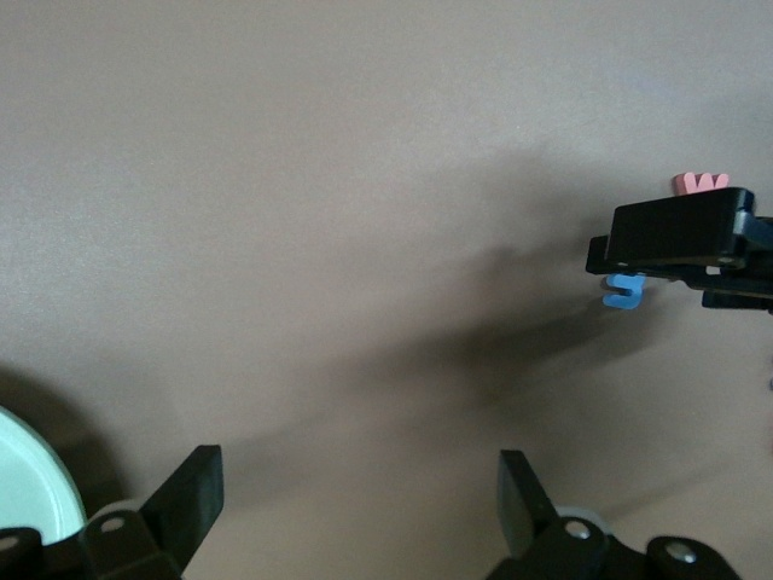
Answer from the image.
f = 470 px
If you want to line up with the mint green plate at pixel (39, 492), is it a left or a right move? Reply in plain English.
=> Relative to my fingers, the mint green plate at pixel (39, 492) is on my left.
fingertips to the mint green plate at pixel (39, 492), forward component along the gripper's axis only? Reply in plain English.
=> The fingertips would draw even with the mint green plate at pixel (39, 492) after a forward move of 8.6 centimetres.
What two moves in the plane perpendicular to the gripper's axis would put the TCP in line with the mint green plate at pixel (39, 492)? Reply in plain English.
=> In gripper coordinates, pointing the fingers straight at the mint green plate at pixel (39, 492) calls for a shift of 18.2 centimetres left and 5.4 centimetres down.
